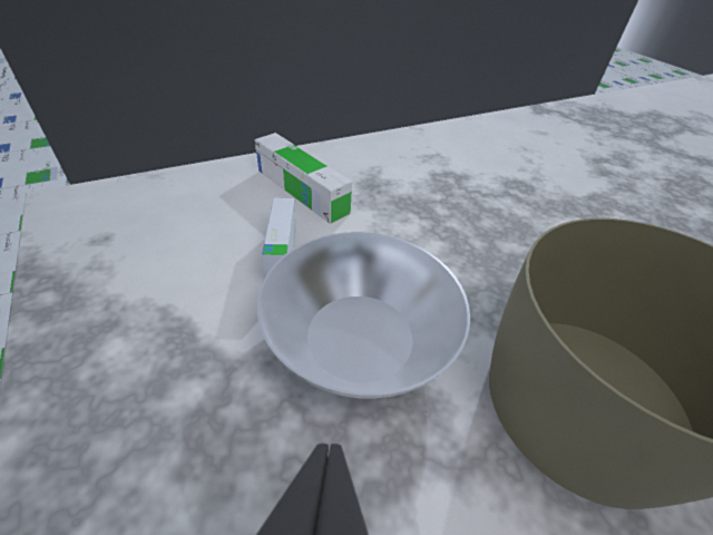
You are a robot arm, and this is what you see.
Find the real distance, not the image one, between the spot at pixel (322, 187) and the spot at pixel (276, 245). About 0.085 metres.
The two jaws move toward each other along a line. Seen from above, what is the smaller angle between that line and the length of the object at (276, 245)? About 86 deg.
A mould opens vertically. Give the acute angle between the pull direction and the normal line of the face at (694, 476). About 88 deg.
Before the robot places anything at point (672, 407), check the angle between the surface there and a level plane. About 0 deg.
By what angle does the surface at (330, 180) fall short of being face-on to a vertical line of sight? About 0 deg.
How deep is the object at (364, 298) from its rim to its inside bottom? About 0.039 metres.
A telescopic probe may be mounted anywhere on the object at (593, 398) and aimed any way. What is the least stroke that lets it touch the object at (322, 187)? About 0.174 metres.
